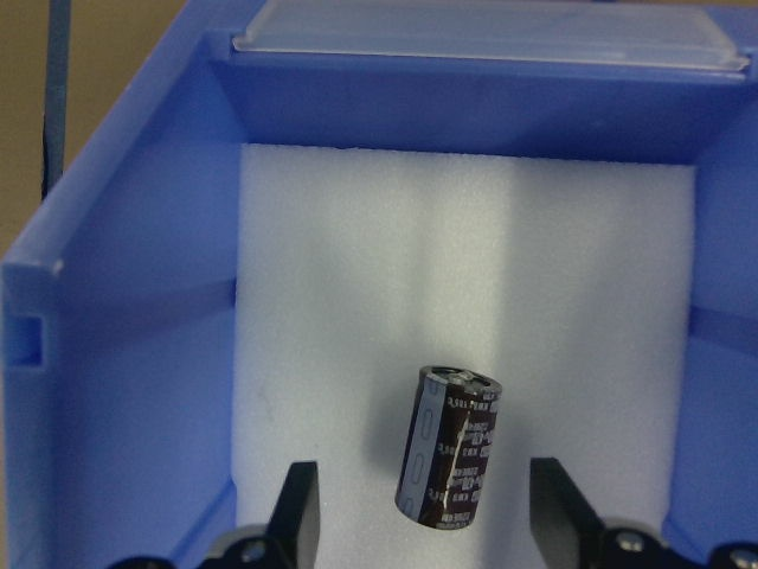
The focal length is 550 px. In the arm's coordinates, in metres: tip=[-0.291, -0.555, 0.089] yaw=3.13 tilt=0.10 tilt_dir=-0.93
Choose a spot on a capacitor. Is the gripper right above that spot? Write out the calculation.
Capacitor: at (448, 445)
Spot straight below the gripper: (422, 448)
Offset right in the image ≈ 0.009 m
Offset up in the image ≈ 0.002 m
Image right, in the arm's axes = (cos(yaw), sin(yaw)) = (cos(3.13), sin(3.13)) = (-1.000, 0.012)
Image up, in the arm's axes = (-sin(yaw), cos(yaw)) = (-0.012, -1.000)
Move = offset right × image right + offset up × image up = 0.009 × (-1.000, 0.012) + 0.002 × (-0.012, -1.000) = (-0.009, -0.002) m
New position = tip + move = (-0.291, -0.555) + (-0.009, -0.002) = (-0.300, -0.557) m
Length of the move = √((-0.009)² + (-0.002)²) = 0.009 m
Lined up (within 0.02 m)? 0.009 < 0.02, so yes
